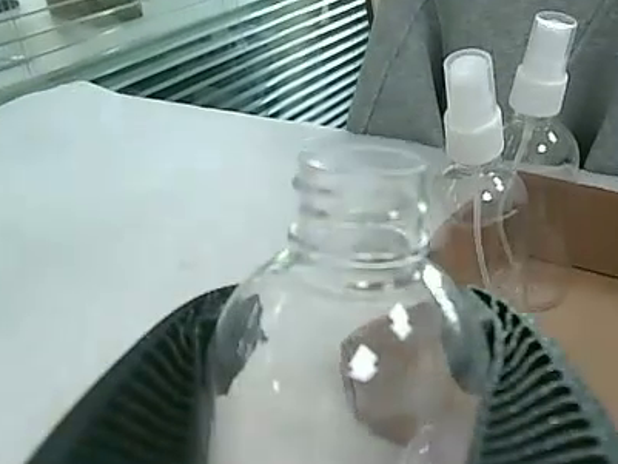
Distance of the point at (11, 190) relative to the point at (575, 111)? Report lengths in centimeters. About 48.5 centimeters
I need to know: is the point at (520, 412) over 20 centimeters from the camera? No
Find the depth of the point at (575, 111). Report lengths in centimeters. About 53.0 centimeters
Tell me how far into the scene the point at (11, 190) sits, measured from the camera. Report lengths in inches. About 24.9 inches
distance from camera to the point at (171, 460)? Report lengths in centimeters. About 9.2 centimeters
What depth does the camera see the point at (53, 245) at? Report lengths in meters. About 0.542 meters
